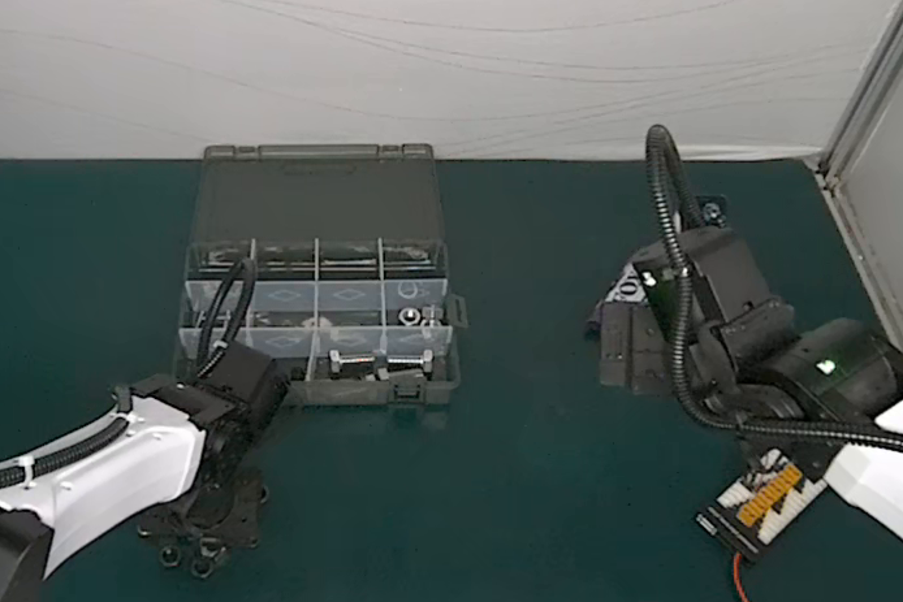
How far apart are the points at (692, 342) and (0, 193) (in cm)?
93.6
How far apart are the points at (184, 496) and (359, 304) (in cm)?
45.2
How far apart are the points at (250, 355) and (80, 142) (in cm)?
59.3
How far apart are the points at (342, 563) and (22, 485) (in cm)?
47.7
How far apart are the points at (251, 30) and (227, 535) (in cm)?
58.6
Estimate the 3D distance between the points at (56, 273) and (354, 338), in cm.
35.3
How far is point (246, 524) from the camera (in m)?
0.819
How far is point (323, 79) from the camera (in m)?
1.170
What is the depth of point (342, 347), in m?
1.037
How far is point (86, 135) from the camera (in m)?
1.243
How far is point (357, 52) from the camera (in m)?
1.139
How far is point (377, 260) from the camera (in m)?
1.080
